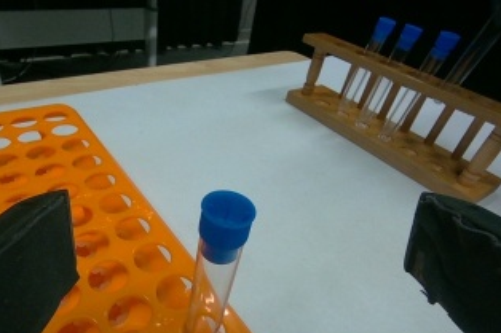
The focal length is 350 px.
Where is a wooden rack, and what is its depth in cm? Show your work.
Pixel: (455, 177)
Opposite edges: (391, 164), (426, 76)
Size in the image = √((426 − 391)² + (164 − 76)²) = 95 px
Actual size ≈ 8.8 cm
Distance = focal length × actual size ÷ size in the image = 350 × 8.8 ÷ 95 = 32.4 cm
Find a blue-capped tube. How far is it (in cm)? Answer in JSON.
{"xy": [227, 214], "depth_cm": 10.4}
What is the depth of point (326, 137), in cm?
39.2
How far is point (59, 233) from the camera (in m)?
0.08
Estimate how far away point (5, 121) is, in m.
0.25
